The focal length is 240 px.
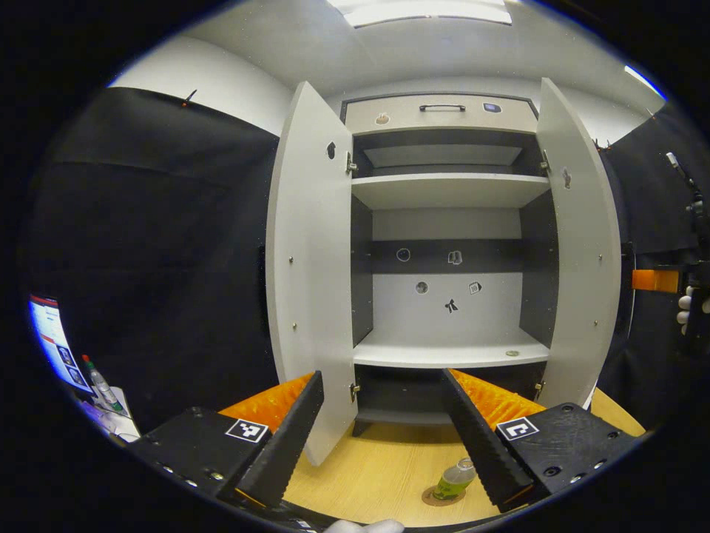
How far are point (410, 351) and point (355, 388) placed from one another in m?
0.168

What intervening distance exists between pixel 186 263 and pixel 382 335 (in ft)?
2.480

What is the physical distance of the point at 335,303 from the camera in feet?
1.389

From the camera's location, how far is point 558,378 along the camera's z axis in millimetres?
291

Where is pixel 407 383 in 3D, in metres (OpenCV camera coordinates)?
(0.162, 0.430, 0.668)

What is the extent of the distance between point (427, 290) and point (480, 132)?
53.6 cm

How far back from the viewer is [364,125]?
0.490 meters

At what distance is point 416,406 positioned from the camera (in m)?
0.529

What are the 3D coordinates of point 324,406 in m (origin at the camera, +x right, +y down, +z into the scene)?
(-0.061, 0.276, 0.347)

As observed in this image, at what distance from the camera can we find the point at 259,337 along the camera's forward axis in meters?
0.989

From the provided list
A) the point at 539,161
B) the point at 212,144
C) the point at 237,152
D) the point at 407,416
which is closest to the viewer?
the point at 539,161

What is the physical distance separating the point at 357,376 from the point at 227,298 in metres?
0.654

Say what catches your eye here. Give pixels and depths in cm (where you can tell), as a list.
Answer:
- round brown coaster (432,500)
- screen (53,340)
- cabinet (445,192): 53.0 cm

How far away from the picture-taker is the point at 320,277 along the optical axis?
0.375 m

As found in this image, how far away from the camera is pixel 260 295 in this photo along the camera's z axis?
102.2 centimetres

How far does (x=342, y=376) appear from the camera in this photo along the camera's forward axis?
437 mm

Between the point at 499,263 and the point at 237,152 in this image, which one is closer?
the point at 499,263

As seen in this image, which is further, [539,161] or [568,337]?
[539,161]
